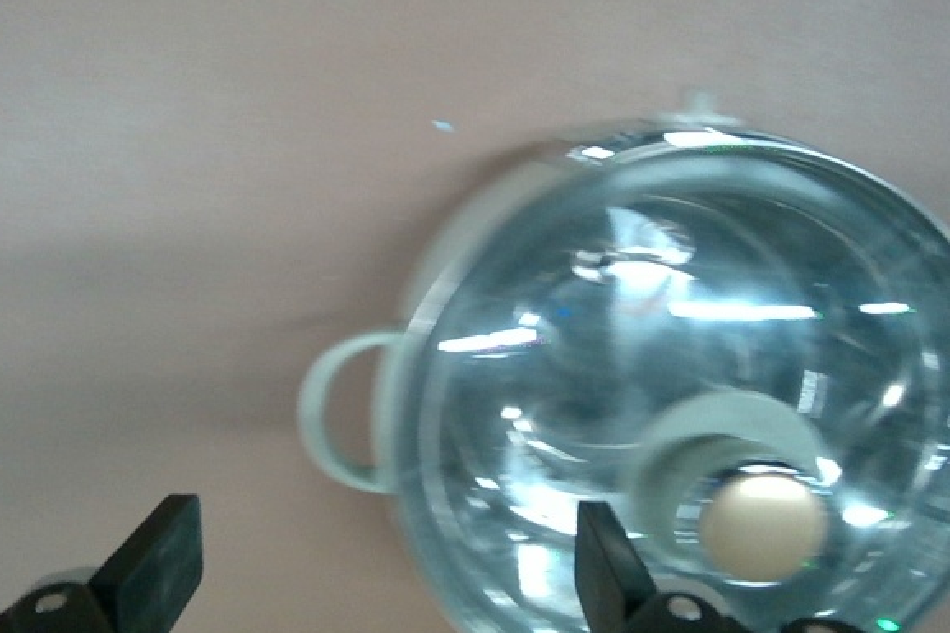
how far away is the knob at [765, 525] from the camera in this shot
approximately 193 mm
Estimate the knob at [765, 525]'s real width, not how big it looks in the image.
approximately 36 mm
